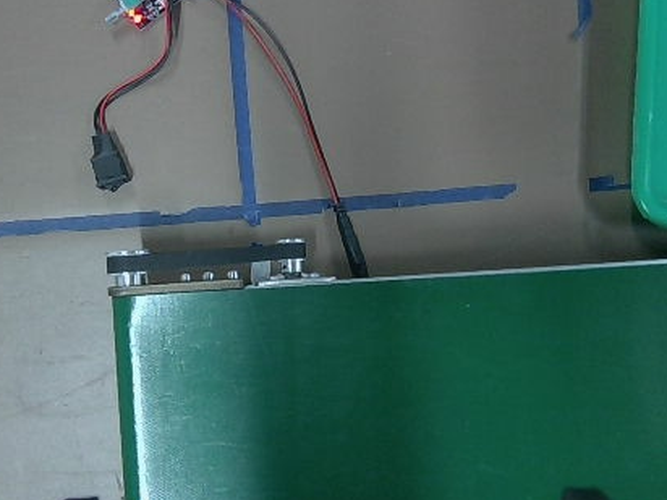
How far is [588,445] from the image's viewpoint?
0.471 meters

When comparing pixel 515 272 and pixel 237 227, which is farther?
pixel 237 227

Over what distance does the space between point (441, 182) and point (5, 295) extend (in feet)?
1.026

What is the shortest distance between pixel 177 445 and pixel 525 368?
8.42 inches

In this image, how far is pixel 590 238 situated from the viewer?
1.785 feet

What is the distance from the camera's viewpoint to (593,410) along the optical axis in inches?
18.54

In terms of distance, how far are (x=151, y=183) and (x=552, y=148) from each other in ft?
0.925

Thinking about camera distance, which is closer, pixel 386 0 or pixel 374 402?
pixel 374 402

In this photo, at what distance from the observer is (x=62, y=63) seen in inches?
19.70

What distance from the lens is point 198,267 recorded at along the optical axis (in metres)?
0.460

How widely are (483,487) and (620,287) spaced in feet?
0.483

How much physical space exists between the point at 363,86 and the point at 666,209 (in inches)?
8.67

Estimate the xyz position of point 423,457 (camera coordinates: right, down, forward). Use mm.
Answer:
(53, 124, 458)

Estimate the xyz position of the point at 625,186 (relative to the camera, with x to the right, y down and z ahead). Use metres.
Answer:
(0.205, -0.045, 0.546)

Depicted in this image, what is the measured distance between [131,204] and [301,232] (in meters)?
0.120

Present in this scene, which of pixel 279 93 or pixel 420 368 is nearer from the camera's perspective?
pixel 420 368

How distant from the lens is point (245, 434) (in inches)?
17.51

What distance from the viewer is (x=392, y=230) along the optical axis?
0.529m

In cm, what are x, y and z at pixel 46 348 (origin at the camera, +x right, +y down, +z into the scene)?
(-19.9, 6.9, 50.5)

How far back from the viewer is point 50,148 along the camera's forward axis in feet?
1.645

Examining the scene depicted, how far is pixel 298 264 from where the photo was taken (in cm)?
47.9
